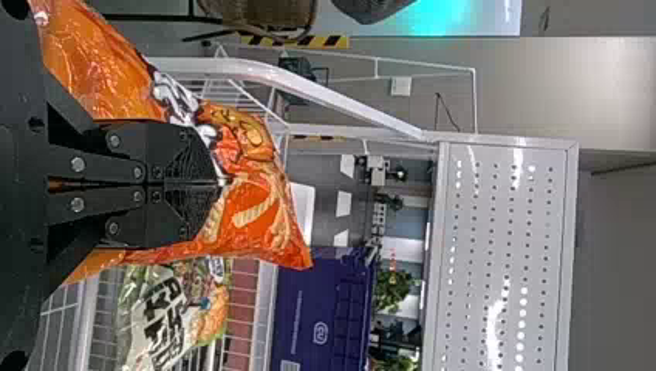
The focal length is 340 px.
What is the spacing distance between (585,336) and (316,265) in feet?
8.213

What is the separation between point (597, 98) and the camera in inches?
74.97

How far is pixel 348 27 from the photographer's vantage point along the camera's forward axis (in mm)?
2306

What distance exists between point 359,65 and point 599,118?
143.3 centimetres

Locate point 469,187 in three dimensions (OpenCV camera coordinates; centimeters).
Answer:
(21.0, 0.5, 49.7)

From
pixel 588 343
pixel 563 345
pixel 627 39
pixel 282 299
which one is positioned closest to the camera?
pixel 563 345

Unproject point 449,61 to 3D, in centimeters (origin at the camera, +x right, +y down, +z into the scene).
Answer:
(76.4, -77.7, 210.2)

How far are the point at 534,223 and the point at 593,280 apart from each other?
8.698 feet

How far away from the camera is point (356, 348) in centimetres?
112.3

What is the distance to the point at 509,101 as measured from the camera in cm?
200.7

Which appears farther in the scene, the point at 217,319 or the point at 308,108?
the point at 308,108

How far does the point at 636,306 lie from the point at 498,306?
2.310m

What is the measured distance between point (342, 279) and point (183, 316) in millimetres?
792

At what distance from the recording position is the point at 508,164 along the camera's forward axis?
49.1cm

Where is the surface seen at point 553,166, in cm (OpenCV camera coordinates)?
(32.5, -2.6, 48.0)

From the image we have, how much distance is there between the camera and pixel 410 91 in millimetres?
2136

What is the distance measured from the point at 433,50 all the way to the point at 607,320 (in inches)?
85.58

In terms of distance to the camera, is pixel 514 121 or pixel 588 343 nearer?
pixel 514 121

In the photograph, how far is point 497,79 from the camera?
6.657ft

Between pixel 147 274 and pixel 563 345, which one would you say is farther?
pixel 563 345

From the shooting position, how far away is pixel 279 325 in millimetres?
1184

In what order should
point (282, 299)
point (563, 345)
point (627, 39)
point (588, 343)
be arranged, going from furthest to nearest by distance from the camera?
point (588, 343) → point (627, 39) → point (282, 299) → point (563, 345)

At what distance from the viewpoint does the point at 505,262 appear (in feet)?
1.575
